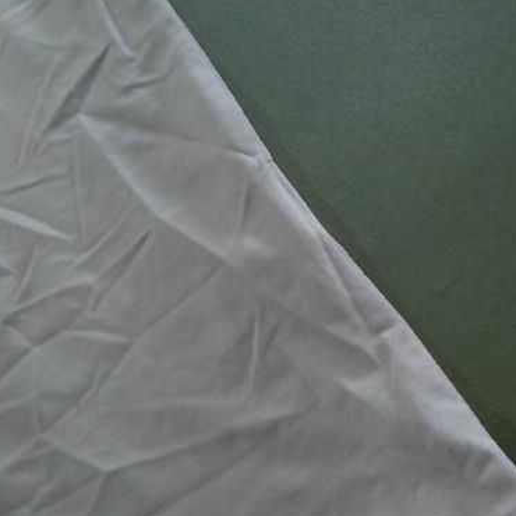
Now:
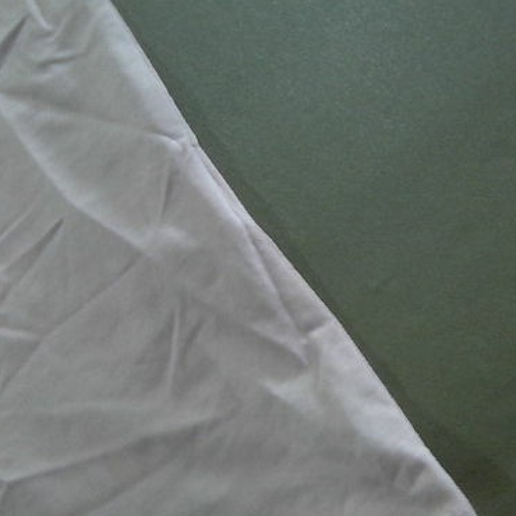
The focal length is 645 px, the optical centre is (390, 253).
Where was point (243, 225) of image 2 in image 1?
[317, 234]
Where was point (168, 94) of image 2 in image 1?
[242, 113]
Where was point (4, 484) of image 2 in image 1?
[104, 473]
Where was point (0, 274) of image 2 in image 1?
[94, 282]
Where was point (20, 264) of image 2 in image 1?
[112, 272]
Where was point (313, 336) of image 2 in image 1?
[383, 337]
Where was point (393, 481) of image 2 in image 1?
[463, 471]
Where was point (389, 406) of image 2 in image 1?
[457, 401]
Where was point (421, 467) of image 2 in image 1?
[489, 458]
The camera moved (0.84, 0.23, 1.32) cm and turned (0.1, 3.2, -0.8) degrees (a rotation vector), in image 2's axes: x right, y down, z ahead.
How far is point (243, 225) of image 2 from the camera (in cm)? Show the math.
Match in image 1: (317, 234)
Lens distortion: small
Corrected for the turn = (317, 234) rotated by (-0.1, -3.2, 0.8) degrees = (281, 234)
Parallax in x = 281 − 243 = 38 px
Pixels from centre = 281 − 390 = -109 px
Depth = (focal length × move right − pixels from centre × move ahead) / parallax = (645 × 0.84 − (-109) × 1.32) / 38 = (541.8 − (-143.88)) / 38 = 685.68 / 38 = 18.0 cm
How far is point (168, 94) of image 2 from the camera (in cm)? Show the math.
Match in image 1: (242, 113)
Lens distortion: small
Corrected for the turn = (242, 113) rotated by (-0.1, -3.2, 0.8) degrees = (206, 110)
Parallax in x = 206 − 168 = 38 px
Pixels from centre = 206 − 390 = -184 px
Depth = (focal length × move right − pixels from centre × move ahead) / parallax = (645 × 0.84 − (-184) × 1.32) / 38 = (541.8 − (-242.88)) / 38 = 784.68 / 38 = 20.6 cm
